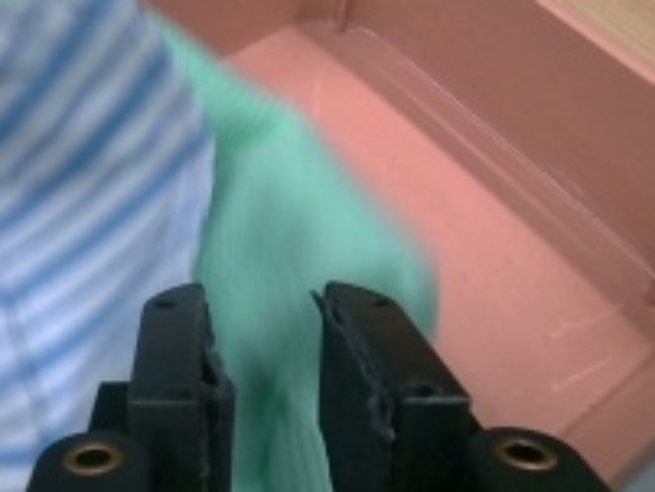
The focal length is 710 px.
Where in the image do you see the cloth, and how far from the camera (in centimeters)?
[4,180], 12.0 centimeters

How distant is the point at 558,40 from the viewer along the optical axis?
0.23m

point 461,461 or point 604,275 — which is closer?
point 461,461

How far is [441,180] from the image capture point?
253 millimetres

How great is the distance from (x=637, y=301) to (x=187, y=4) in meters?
0.17

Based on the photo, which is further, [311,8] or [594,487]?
[311,8]

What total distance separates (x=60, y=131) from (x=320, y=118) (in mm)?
151

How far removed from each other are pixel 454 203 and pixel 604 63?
59 millimetres

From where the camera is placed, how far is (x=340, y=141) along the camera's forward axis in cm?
25.6

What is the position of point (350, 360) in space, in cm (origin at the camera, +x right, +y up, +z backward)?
(0.2, -1.4, -8.5)

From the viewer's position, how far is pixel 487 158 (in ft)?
0.85

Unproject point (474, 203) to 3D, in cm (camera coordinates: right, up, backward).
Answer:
(4.7, 1.4, -24.9)

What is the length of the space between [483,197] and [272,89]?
0.09 m

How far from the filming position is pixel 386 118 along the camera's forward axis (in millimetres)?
265

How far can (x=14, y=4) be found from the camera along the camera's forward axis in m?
0.11

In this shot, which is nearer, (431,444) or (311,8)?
(431,444)

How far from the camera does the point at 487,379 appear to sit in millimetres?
215

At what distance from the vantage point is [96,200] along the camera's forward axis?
0.12m
